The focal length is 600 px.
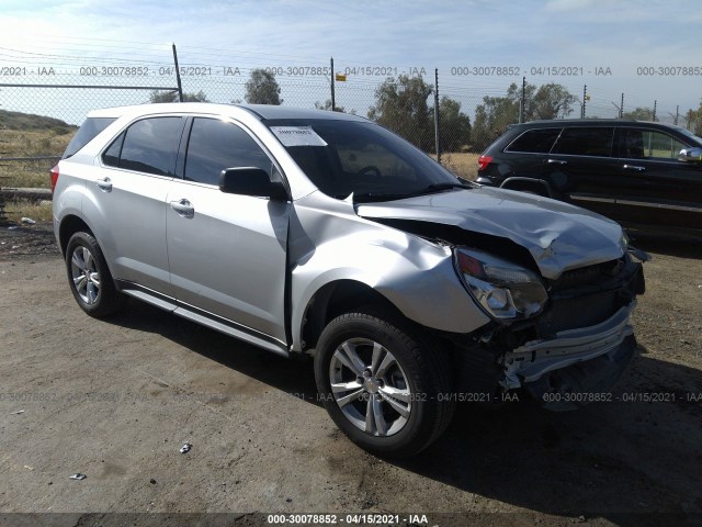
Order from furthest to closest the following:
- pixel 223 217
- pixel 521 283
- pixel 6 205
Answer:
pixel 6 205 > pixel 223 217 > pixel 521 283

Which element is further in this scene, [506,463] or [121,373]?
[121,373]

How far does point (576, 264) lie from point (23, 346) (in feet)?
13.7

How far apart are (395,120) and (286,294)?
10.9 metres

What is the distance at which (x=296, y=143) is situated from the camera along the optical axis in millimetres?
3777

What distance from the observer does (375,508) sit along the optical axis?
2801mm

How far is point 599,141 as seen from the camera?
813 centimetres

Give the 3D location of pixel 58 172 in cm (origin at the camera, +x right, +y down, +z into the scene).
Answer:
(-258, -80, 529)

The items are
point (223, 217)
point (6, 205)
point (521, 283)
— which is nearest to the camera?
point (521, 283)

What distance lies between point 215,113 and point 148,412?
202cm

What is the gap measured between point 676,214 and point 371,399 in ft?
20.3

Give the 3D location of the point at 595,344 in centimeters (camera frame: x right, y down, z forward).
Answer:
(129, 43, 317)

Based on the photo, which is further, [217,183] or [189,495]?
[217,183]

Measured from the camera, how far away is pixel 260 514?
2764 mm

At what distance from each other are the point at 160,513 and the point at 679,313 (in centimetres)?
472

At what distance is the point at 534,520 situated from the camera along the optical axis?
2707mm

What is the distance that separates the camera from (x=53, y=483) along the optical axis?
299 cm

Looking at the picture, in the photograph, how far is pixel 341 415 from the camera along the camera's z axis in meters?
3.30

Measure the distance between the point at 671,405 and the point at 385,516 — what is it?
2120 mm

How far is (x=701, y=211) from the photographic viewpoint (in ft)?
24.6

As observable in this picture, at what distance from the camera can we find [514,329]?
2826 millimetres

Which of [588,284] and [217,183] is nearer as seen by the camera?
[588,284]

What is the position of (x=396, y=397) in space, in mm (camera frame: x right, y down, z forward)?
(230, 679, 3031)
